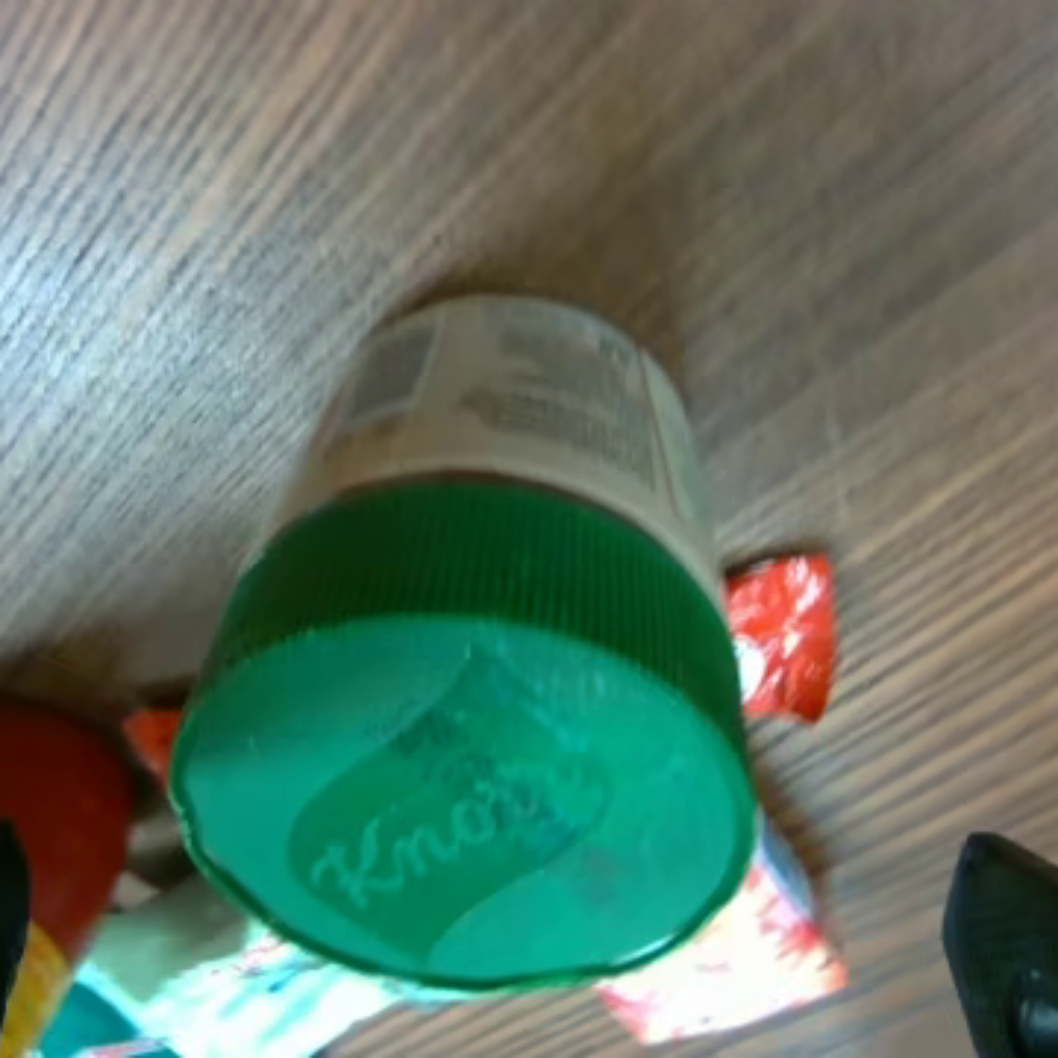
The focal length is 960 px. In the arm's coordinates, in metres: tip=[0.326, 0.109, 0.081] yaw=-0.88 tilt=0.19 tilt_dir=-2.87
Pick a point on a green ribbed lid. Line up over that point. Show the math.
Green ribbed lid: pixel (459, 777)
Where the gripper would land: (492, 807)
Error right in the picture ≈ -0.004 m
Error up in the picture ≈ 0.005 m
Picture right, in the arm's axes = (cos(yaw), sin(yaw)) = (cos(-0.88), sin(-0.88)) = (0.637, -0.771)
Picture up, in the arm's axes = (-sin(yaw), cos(yaw)) = (0.771, 0.637)
Move = error right × picture right + error up × picture up = -0.004 × (0.637, -0.771) + 0.005 × (0.771, 0.637) = (0.001, 0.006) m
Target = tip + move = (0.326, 0.109) + (0.001, 0.006) = (0.327, 0.115) m
Length of the move = √(0.001² + 0.006²) = 0.006 m
Lined up before the move (within 0.02 m)? 0.006 < 0.02, so yes
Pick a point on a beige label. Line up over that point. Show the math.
Beige label: pixel (501, 386)
Where the gripper would land: (492, 807)
Error right in the picture ≈ -0.003 m
Error up in the picture ≈ 0.028 m
Picture right, in the arm's axes = (cos(yaw), sin(yaw)) = (cos(-0.88), sin(-0.88)) = (0.637, -0.771)
Picture up, in the arm's axes = (-sin(yaw), cos(yaw)) = (0.771, 0.637)
Move = error right × picture right + error up × picture up = -0.003 × (0.637, -0.771) + 0.028 × (0.771, 0.637) = (0.020, 0.020) m
Target = tip + move = (0.326, 0.109) + (0.020, 0.020) = (0.346, 0.129) m
Length of the move = √(0.020² + 0.020²) = 0.028 m
Lined up before the move (within 0.02 m)? 0.028 ≥ 0.02, so no
